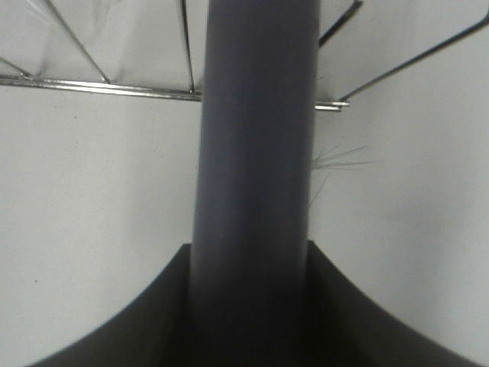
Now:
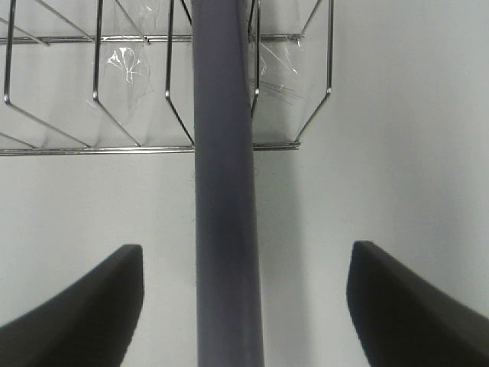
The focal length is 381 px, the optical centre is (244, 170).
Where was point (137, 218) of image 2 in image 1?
[101, 191]
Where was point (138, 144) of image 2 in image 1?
[107, 80]
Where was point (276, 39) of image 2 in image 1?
out of view
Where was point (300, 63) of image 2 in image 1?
out of view
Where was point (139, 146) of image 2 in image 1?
[108, 82]
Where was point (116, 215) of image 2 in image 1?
[68, 184]
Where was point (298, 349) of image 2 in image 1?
out of view
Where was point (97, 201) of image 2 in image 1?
[39, 160]
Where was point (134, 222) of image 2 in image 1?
[94, 196]
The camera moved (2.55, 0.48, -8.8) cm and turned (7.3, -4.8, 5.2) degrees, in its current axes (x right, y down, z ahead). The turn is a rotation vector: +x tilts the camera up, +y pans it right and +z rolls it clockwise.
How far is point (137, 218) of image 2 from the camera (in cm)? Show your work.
Same point in image 1: (101, 191)
Lens distortion: small
Corrected for the turn = (101, 191) rotated by (-7.3, 4.8, -5.2) degrees = (139, 250)
Parallax in y = 250 - 218 = 32 px
Pixels from centre = 250 - 170 = 80 px
Depth = (focal length * move down - pixels from centre * move ahead) / parallax = (381 * 0.48 - 80 * (-8.8)) / 32 = (182.88 - (-704)) / 32 = 886.88 / 32 = 27.7 cm
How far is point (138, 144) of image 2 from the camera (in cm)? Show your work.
Same point in image 1: (107, 80)
Lens distortion: small
Corrected for the turn = (107, 80) rotated by (-7.3, 4.8, -5.2) degrees = (139, 142)
Parallax in y = 142 - 144 = -2 px, too small to triangulate
Estimated depth ≈ 27.6 cm
